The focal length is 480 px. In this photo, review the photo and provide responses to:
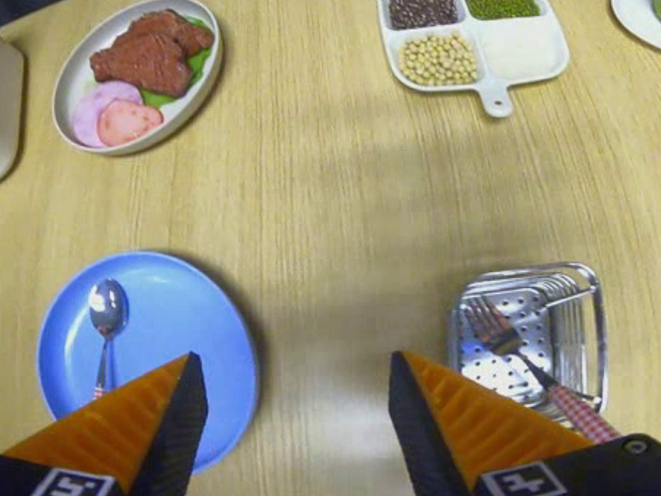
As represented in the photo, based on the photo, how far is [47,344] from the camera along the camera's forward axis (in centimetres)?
35.4

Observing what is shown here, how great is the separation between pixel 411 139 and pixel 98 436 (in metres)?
0.33

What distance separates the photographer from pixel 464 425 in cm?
10.6

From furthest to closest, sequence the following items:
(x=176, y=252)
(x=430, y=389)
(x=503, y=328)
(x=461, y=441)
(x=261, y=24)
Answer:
(x=261, y=24)
(x=176, y=252)
(x=503, y=328)
(x=430, y=389)
(x=461, y=441)

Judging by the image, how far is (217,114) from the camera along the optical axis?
41.2 cm

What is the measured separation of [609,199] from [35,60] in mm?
681

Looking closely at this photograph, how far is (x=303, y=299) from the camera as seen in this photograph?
0.35 meters

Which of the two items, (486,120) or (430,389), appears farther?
(486,120)

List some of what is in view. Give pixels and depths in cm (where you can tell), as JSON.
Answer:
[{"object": "round pale wooden table", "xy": [341, 212], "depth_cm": 35.9}, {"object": "rectangular wire cutlery holder", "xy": [535, 331]}, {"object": "round blue plate", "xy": [149, 344], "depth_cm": 36.0}]

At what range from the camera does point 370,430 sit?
0.32 m

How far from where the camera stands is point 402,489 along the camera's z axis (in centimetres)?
29.8

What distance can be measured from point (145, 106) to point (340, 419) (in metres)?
0.36

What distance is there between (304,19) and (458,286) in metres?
0.32

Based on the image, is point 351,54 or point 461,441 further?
point 351,54

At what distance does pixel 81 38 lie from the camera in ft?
1.62

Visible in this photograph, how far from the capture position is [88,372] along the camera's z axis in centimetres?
36.3

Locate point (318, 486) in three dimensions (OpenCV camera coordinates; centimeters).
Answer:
(-0.5, 20.4, 31.4)

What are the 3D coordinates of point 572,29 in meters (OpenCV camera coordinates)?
(0.222, -0.210, 0.346)
